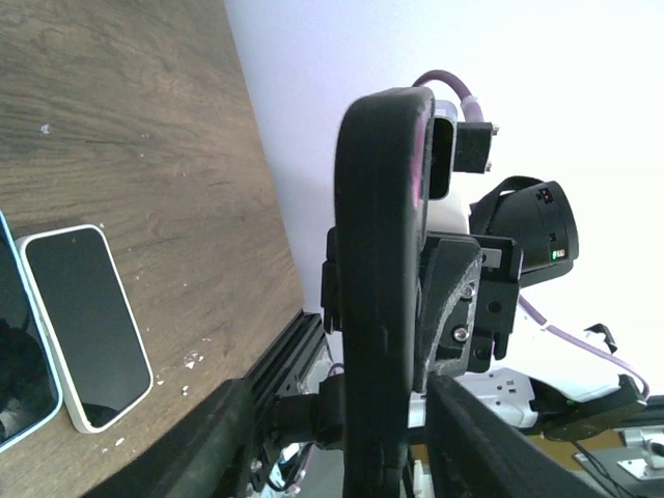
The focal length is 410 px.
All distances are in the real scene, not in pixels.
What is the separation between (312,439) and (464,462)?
1.668 ft

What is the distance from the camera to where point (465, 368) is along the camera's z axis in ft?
0.651

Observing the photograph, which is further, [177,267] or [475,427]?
[177,267]

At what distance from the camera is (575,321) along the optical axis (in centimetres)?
76.3

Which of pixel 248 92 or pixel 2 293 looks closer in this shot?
pixel 2 293

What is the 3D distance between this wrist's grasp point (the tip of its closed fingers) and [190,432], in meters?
0.038

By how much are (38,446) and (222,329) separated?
247 millimetres

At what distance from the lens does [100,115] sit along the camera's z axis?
1.239 ft

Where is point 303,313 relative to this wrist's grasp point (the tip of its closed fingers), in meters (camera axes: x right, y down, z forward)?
(-0.066, 0.087, 0.715)

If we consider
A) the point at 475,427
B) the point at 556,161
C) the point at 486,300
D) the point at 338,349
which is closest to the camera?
the point at 475,427

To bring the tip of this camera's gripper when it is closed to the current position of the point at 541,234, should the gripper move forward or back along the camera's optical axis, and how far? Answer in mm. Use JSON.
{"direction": "forward", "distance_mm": 164}

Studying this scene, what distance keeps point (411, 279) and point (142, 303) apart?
1.227ft

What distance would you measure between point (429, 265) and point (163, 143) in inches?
15.45

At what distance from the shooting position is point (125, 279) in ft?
1.201

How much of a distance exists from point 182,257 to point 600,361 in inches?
17.71

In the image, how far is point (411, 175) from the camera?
5.9 cm

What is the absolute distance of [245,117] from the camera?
0.703 meters

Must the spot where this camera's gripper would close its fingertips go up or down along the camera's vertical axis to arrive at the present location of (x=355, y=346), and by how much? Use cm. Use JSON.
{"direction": "up", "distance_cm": 1.8}

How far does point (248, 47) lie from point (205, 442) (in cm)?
84.4

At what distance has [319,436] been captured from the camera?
52.1cm

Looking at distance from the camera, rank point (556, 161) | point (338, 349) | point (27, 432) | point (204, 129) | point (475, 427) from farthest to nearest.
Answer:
1. point (338, 349)
2. point (556, 161)
3. point (204, 129)
4. point (27, 432)
5. point (475, 427)

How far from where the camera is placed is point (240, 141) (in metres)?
0.664

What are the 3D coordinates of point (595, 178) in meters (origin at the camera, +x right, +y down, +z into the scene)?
(0.453, -0.129, 0.704)

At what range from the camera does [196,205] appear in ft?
1.651

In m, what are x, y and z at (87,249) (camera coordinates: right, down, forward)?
(-0.197, -0.002, 0.320)

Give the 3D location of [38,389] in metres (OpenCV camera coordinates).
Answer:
(-0.193, 0.089, 0.261)
